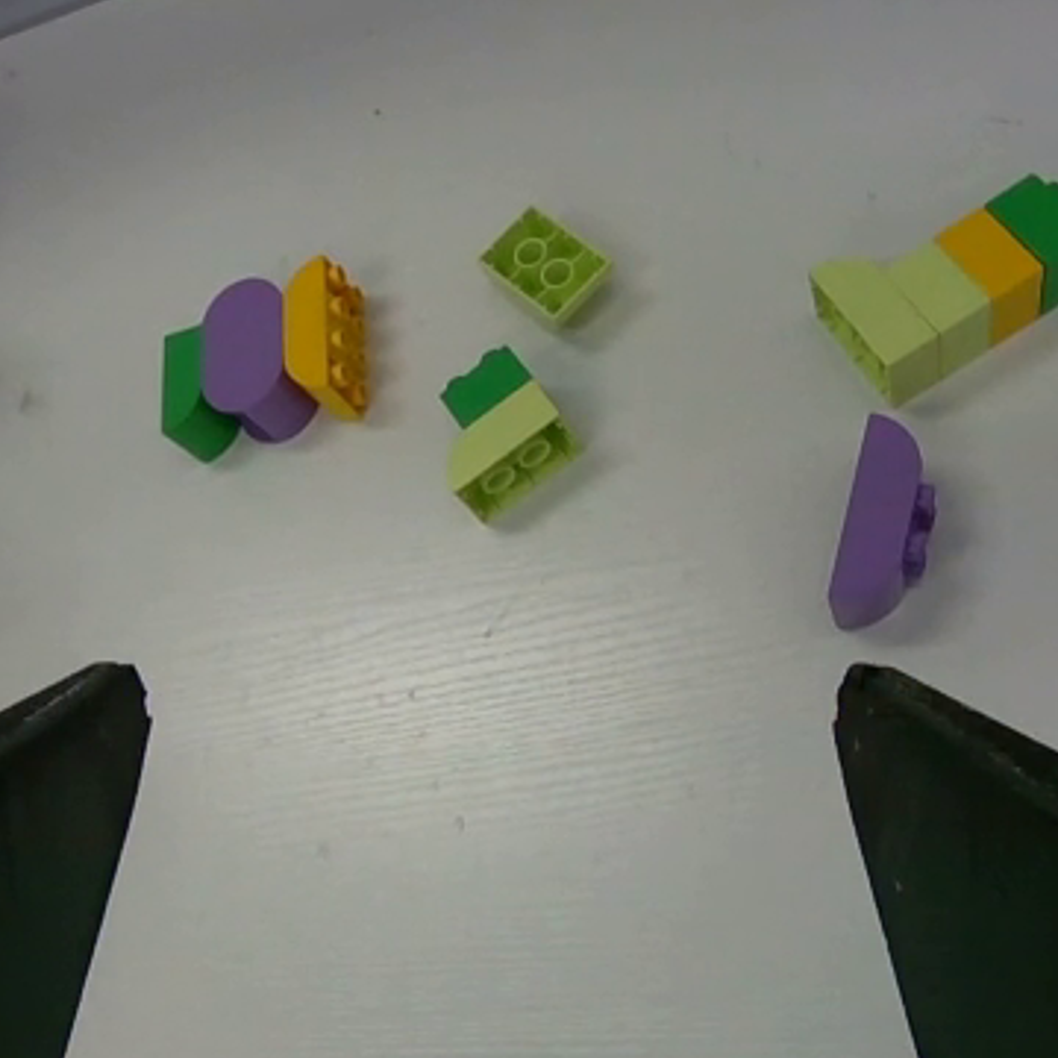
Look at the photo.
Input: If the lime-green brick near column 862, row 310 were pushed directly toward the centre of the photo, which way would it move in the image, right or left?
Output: left
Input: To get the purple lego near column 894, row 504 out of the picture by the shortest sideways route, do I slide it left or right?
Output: right
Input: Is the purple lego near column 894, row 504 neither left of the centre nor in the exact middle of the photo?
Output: yes
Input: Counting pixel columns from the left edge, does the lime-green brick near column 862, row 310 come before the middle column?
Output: no
